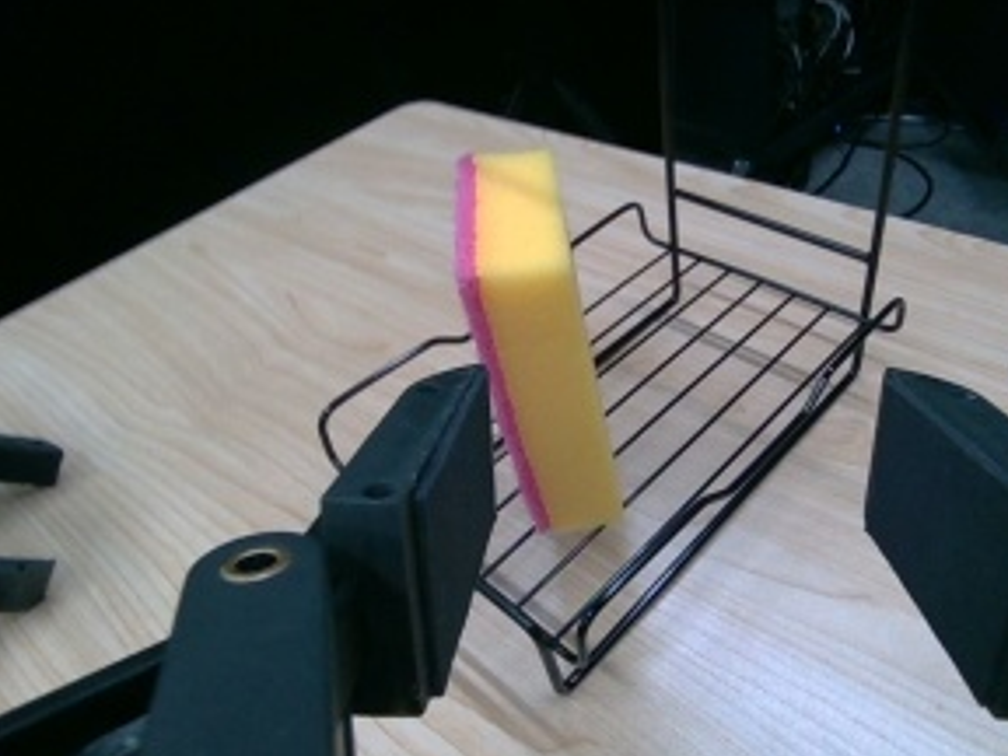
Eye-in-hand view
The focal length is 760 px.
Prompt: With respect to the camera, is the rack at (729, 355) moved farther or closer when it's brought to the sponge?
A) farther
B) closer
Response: B) closer

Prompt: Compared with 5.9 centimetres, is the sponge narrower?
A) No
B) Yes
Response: B) Yes

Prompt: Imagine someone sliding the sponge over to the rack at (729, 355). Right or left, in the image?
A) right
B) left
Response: A) right

